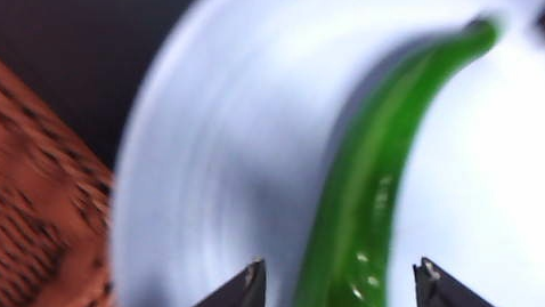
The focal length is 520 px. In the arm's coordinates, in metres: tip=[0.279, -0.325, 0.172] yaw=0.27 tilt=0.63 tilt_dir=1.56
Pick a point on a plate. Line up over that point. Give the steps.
Plate: pixel (533, 191)
Spot straight below the gripper: (305, 285)
Offset right in the picture ≈ 0.099 m
Offset up in the picture ≈ 0.040 m
Picture right, in the arm's axes = (cos(yaw), sin(yaw)) = (cos(0.27), sin(0.27)) = (0.964, 0.267)
Picture up, in the arm's axes = (-sin(yaw), cos(yaw)) = (-0.267, 0.964)
Move = offset right · picture right + offset up · picture up = 0.099 · (0.964, 0.267) + 0.040 · (-0.267, 0.964) = (0.085, 0.065) m
New position = tip + move = (0.279, -0.325) + (0.085, 0.065) = (0.364, -0.260) m
Length of the move = √(0.085² + 0.065²) = 0.107 m
Lined up already (within 0.02 m)? 0.107 ≥ 0.02, so no
